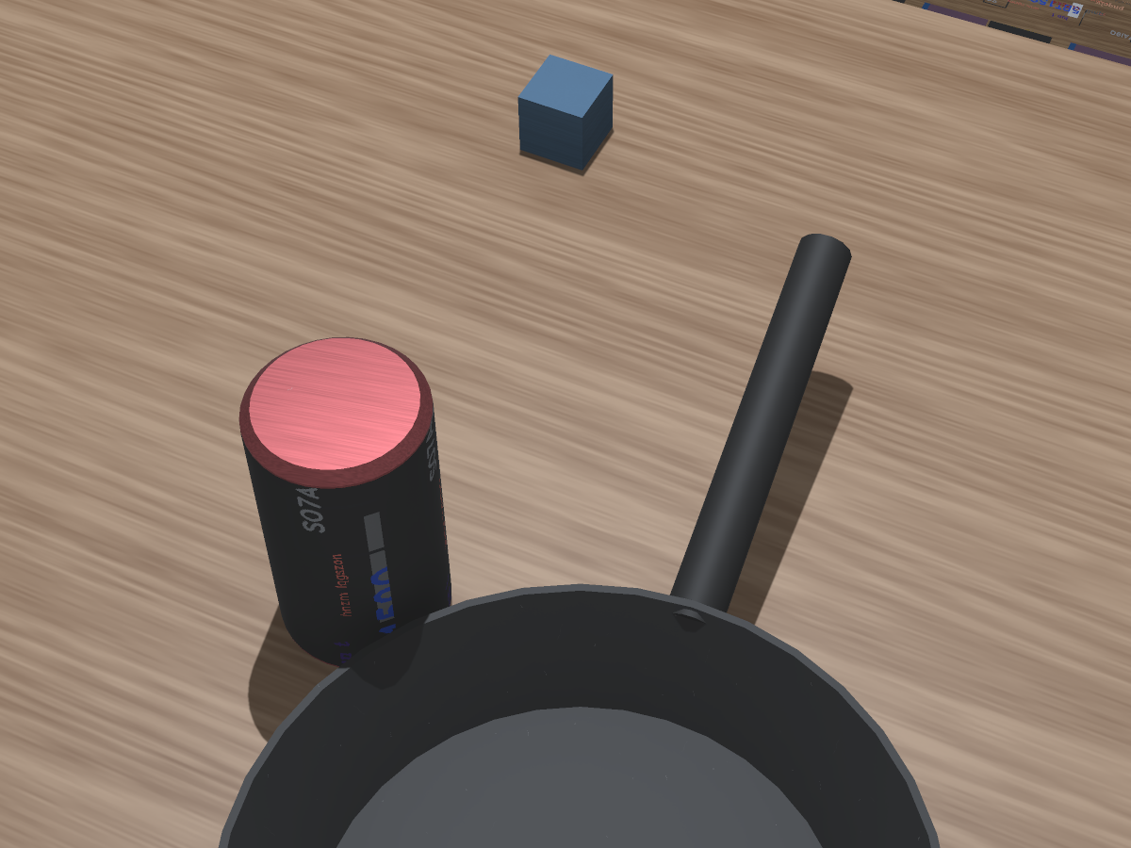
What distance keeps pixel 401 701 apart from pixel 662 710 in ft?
0.314

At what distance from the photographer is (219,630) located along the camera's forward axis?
0.753 m

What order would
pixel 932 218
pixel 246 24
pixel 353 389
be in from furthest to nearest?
pixel 246 24 → pixel 932 218 → pixel 353 389

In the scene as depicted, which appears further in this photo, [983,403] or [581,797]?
[983,403]

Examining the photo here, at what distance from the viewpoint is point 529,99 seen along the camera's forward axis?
35.12 inches

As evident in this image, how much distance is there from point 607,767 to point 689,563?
0.079 meters

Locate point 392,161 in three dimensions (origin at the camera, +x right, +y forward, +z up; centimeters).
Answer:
(-8.1, 91.5, 12.2)

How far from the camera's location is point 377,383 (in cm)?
67.0

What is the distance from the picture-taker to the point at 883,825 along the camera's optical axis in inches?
26.17

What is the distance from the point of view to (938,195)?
0.897 m

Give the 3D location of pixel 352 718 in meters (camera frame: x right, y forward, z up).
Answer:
(-0.075, 0.693, -0.104)

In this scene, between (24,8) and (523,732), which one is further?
(24,8)

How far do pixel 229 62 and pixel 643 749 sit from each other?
430 millimetres

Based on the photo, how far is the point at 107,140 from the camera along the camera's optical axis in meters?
0.925

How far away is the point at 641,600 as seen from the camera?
2.320 feet

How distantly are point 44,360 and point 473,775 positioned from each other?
0.278m

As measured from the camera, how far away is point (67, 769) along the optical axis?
0.716 meters
